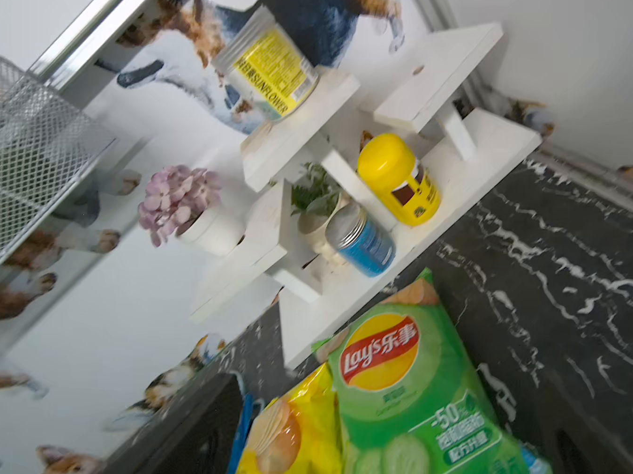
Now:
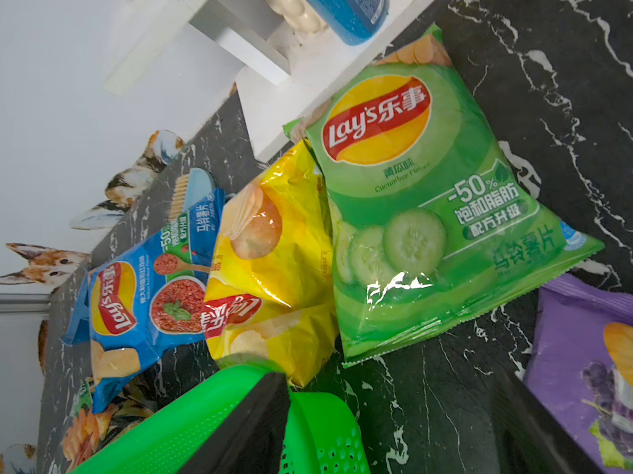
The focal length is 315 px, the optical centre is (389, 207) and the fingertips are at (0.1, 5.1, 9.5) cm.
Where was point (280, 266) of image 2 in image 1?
out of view
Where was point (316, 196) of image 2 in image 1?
[332, 412]
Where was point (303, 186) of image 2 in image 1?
[322, 403]
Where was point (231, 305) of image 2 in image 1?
out of view
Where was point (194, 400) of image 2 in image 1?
out of view
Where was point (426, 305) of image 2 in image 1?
out of view
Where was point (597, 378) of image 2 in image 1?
out of view
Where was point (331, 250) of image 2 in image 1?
[341, 468]
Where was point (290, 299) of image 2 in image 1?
out of view
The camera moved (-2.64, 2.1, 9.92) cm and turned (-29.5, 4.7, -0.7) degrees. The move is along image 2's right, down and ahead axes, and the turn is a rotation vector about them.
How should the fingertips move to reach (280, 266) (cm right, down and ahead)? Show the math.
In image 1: out of view, so can't triangulate
Depth by eye ≈ 25.5 cm
Right of the camera ≈ -8.8 cm
Down from the camera ≈ 4.5 cm
Offset = (right, down, depth) − fingertips = (-8.8, 4.5, 25.5) − (0.1, 5.1, 9.5) = (-8.9, -0.6, 16.0) cm
Between the fingers? no
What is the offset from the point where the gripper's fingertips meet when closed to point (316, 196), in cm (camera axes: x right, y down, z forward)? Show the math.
In image 1: (332, 412)
Lens distortion: small, but non-square pixels can throw off triangulation
Depth by eye ≈ 26.8 cm
Right of the camera = (x − centre x) × depth ÷ focal length = (316 − 389) × 26.8 ÷ 315 = -6.2 cm
Down from the camera = (y − centre y) × depth ÷ focal length = (196 − 207) × 26.8 ÷ 315 = -0.9 cm
Offset = (right, down, depth) − fingertips = (-6.2, -0.9, 26.8) − (0.1, 5.1, 9.5) = (-6.3, -6.0, 17.3) cm
Between the fingers? no
